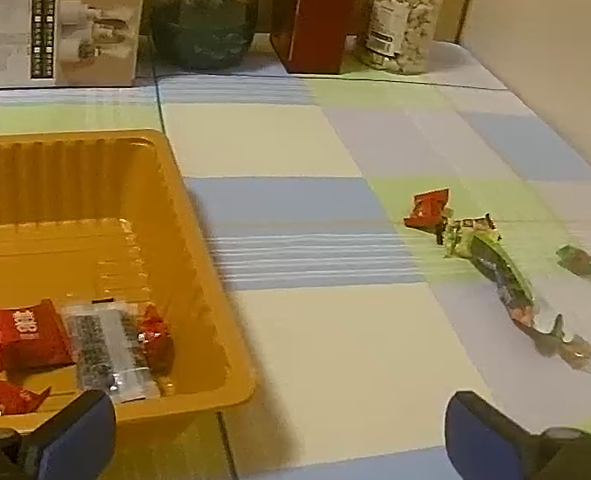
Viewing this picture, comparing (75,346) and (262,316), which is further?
(262,316)

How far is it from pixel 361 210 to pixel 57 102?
0.34 m

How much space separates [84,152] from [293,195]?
18.4 cm

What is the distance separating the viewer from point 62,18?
2.041 feet

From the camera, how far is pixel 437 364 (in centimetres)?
42.6

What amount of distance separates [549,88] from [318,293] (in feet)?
1.60

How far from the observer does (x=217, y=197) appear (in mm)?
549

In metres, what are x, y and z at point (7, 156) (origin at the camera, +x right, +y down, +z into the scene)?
(-0.216, -0.063, 0.454)

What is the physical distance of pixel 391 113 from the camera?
0.72 meters

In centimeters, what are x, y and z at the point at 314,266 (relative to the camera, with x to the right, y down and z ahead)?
(1.4, 2.0, 49.3)

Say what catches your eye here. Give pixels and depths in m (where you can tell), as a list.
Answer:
- orange tray (38, 154): 0.462 m
- nut jar (400, 14): 0.773 m
- small green candy (583, 263): 0.523 m
- clear dark-speckled bar (112, 346)
- white box (56, 18): 0.620 m
- red carton (317, 10): 0.722 m

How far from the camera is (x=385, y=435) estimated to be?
37.3cm

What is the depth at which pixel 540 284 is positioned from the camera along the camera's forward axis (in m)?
0.51

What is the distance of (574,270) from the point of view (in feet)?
1.73

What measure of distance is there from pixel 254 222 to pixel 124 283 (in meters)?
0.13

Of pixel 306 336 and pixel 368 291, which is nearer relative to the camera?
pixel 306 336

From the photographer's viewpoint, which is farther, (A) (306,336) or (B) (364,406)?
(A) (306,336)

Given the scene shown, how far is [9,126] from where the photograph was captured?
592 mm
